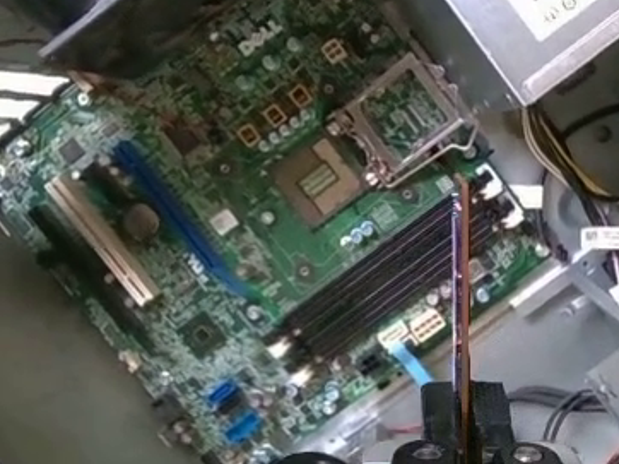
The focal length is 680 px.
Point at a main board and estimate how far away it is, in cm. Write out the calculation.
Location: (238, 206)
Opposite edges: (105, 336), (442, 79)
Apparent size = √((442 - 105)² + (336 - 79)²) = 424 px
Real size ≈ 24.5 cm
Distance from the camera = focal length × real size / apparent size = 680 × 24.5 / 424 = 39.3 cm
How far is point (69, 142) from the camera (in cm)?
38.4
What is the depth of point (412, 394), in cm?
41.7
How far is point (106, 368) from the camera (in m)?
0.383
